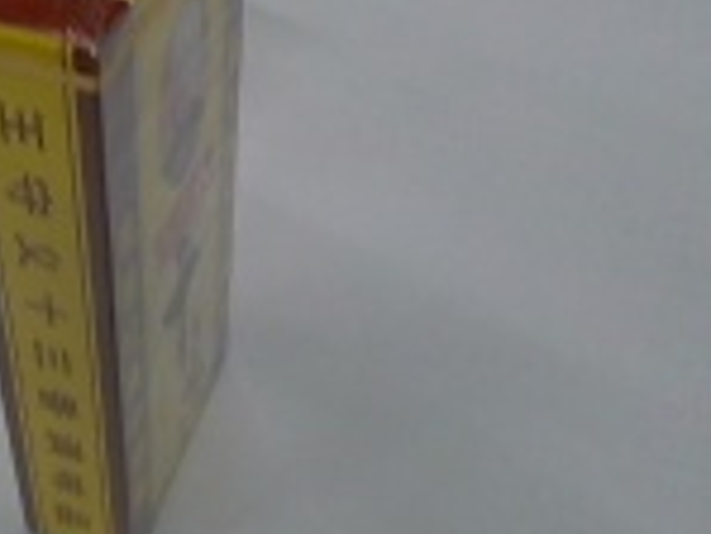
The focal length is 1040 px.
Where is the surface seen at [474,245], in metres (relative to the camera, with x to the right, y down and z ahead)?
(0.029, -0.006, 0.274)

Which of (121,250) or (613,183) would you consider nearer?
(121,250)

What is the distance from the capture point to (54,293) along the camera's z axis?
149 millimetres

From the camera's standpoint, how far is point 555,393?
0.805 feet

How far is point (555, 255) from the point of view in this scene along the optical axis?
0.276 meters

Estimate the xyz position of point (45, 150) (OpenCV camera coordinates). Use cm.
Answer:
(-4.0, -1.5, 12.9)

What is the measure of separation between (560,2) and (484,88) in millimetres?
61

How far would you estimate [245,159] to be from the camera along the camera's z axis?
0.951ft

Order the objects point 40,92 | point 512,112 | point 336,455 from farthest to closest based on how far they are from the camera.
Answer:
1. point 512,112
2. point 336,455
3. point 40,92

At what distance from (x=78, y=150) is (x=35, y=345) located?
44 millimetres

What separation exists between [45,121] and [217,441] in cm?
11.5

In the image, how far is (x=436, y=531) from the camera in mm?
218

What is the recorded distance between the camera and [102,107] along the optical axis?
123 mm

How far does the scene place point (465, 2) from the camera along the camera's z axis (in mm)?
358

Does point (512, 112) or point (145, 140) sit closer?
point (145, 140)

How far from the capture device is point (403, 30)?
343mm

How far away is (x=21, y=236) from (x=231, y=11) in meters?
0.052

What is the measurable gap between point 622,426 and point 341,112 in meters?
0.120

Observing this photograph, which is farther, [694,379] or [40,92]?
[694,379]

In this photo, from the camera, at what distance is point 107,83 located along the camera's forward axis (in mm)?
122

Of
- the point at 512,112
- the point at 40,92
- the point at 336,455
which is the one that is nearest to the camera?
the point at 40,92

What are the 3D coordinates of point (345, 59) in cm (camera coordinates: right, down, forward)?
(-0.3, -6.6, 32.8)

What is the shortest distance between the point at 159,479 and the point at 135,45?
10.3cm
